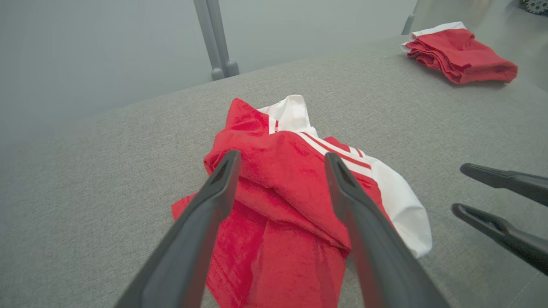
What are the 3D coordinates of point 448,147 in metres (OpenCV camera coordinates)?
(0.232, 0.001, 0.268)

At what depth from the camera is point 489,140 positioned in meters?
0.278

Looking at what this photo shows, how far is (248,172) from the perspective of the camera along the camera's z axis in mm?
167

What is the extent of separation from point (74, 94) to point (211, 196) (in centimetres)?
67.9

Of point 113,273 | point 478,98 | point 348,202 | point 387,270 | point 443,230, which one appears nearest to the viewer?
point 387,270

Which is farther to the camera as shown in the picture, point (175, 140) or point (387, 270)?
point (175, 140)

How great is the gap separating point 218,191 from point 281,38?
2.448 feet

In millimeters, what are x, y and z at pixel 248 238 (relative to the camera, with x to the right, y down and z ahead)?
(-24, 88, 200)

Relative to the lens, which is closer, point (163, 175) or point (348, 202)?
point (348, 202)

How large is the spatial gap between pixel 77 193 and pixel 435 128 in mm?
469

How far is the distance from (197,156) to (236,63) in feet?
1.696

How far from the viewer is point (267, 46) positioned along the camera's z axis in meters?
0.706

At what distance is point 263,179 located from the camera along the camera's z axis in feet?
0.536

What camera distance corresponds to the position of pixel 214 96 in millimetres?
353

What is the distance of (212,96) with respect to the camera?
35.4cm

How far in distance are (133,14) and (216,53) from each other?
0.729 feet

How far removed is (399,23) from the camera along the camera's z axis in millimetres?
950

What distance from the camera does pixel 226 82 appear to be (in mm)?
386

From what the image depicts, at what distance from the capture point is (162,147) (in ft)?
0.905

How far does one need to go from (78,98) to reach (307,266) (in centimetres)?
68.8

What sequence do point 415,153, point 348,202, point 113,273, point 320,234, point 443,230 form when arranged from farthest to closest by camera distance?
point 415,153
point 443,230
point 113,273
point 320,234
point 348,202

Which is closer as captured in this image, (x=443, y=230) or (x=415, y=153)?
(x=443, y=230)

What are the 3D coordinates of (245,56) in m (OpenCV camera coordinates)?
(-0.094, -0.304, 0.694)
